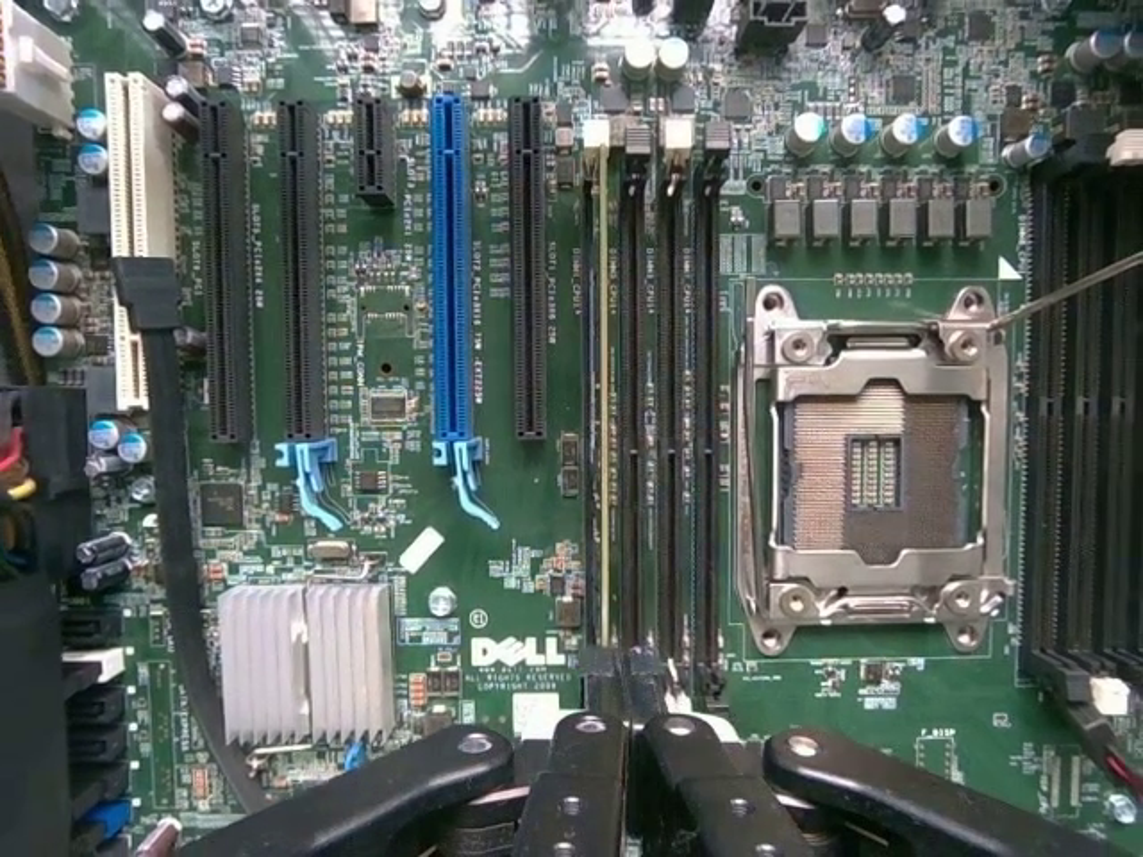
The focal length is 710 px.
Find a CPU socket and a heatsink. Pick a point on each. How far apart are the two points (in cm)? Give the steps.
CPU socket: pixel (870, 424), depth ≈ 19.5 cm
Heatsink: pixel (308, 650), depth ≈ 19.2 cm
Offset in the image plane ≈ 16.8 cm
Depth offset = 19.5 − 19.2 = 0.3 cm
Distance = √(offset in the image plane² + depth offset²) = √(16.8² + 0.3²) = 16.8 cm
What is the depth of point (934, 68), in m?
0.193
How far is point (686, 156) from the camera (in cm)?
17.8
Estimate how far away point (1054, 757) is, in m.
0.204
